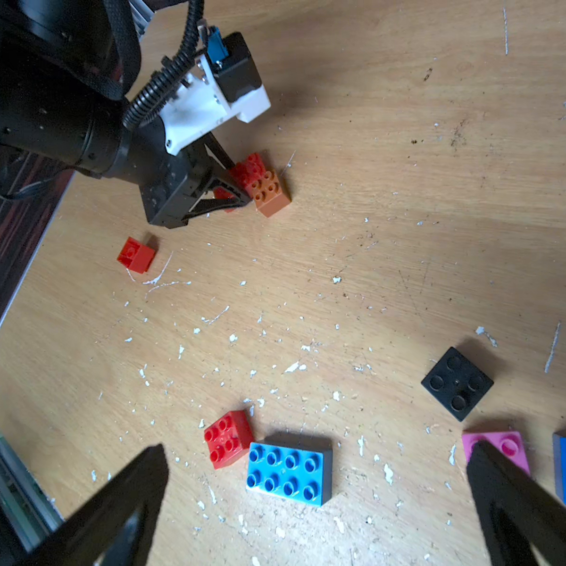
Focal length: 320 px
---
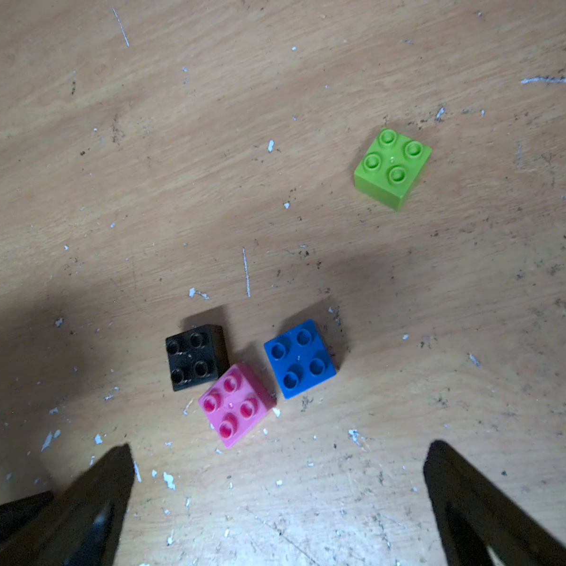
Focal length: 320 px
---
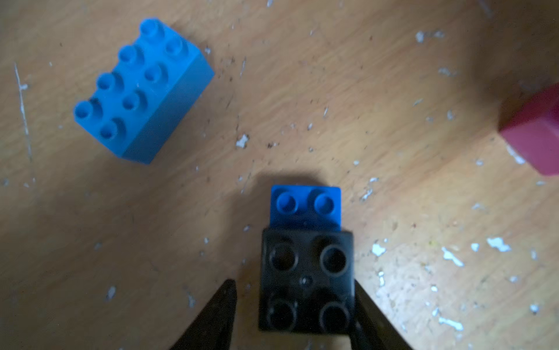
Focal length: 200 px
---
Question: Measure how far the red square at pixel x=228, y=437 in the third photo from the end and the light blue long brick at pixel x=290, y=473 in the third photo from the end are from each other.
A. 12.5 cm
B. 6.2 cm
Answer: B

